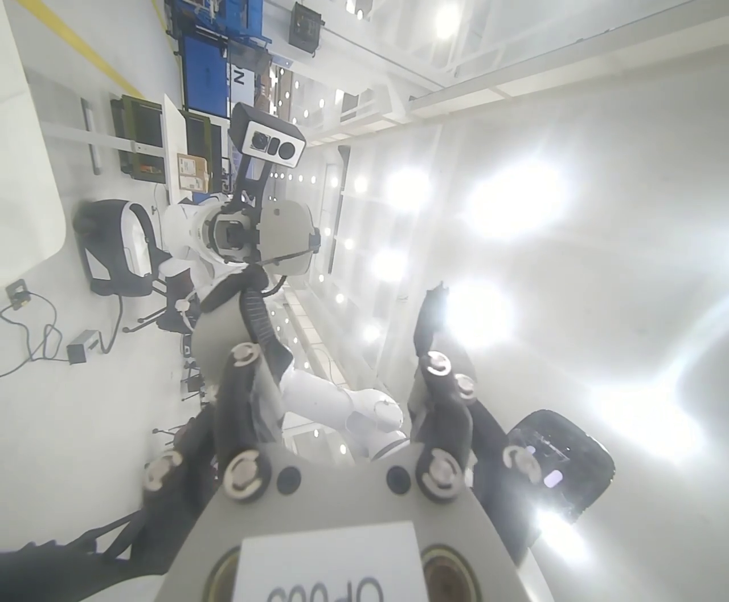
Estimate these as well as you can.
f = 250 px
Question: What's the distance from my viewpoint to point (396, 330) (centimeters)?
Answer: The camera is 617.8 cm from point (396, 330).

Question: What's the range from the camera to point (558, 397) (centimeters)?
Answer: It's roughly 379.3 cm from the lens.

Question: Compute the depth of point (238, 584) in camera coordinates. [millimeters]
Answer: Maybe 45 mm.

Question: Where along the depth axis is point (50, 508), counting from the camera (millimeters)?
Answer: 1437 mm, roughly.

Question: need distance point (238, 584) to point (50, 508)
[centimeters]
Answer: 245.7 cm

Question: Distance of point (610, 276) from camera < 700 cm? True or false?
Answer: True

